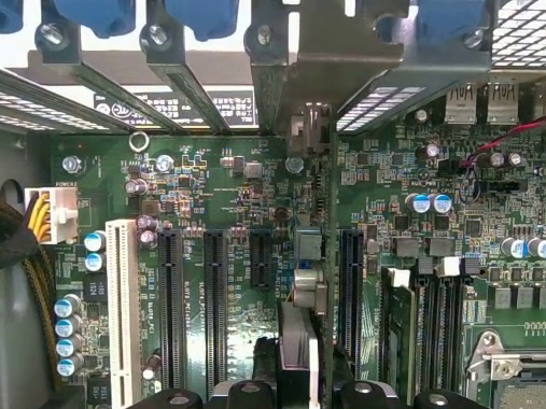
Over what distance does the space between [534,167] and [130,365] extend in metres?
0.20

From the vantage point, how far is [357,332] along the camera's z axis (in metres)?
0.19

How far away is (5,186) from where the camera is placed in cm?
17.2

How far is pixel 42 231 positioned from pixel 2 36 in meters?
0.10

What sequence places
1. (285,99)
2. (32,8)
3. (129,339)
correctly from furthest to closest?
(129,339)
(285,99)
(32,8)

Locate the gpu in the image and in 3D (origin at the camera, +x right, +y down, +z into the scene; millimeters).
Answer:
[299, 378], at (7, 47, 113)

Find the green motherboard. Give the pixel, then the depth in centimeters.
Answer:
[222, 189], 19.2 centimeters

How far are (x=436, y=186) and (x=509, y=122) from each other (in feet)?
0.13

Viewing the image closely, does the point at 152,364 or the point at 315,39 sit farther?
the point at 152,364

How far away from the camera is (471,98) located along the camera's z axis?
176 mm

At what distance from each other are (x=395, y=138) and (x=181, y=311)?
126mm

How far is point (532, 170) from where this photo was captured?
0.19 meters

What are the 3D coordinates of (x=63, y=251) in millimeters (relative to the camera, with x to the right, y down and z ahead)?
(-95, 21, 191)

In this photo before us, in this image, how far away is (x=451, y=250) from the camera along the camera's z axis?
195 mm

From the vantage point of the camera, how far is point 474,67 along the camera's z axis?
0.08 meters

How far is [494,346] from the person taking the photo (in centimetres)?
19.6

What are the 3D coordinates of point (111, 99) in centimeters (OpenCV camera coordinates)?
(-4.8, -3.1, 12.6)

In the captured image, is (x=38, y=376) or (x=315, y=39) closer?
(x=315, y=39)

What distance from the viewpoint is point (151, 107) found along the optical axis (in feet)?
0.45
